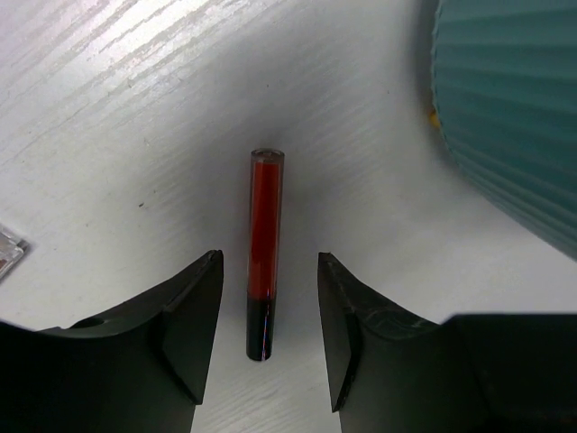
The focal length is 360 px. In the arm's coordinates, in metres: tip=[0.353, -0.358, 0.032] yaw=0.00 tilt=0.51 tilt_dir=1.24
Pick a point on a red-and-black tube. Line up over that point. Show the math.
Red-and-black tube: at (267, 161)
Going straight down, the gripper lands at: (268, 257)
Offset right in the picture ≈ 0.000 m
Offset up in the picture ≈ 0.042 m
Picture right, in the arm's axes = (cos(yaw), sin(yaw)) = (cos(0.00), sin(0.00)) = (1.000, 0.000)
Picture up, in the arm's axes = (-sin(yaw), cos(yaw)) = (0.000, 1.000)
Move = offset right × picture right + offset up × picture up = 0.000 × (1.000, 0.000) + 0.042 × (0.000, 1.000) = (0.000, 0.042) m
Target = tip + move = (0.353, -0.358) + (0.000, 0.042) = (0.353, -0.316) m
Length of the move = √(0.000² + 0.042²) = 0.042 m
Already lined up (within 0.02 m)? 0.042 ≥ 0.02, so no
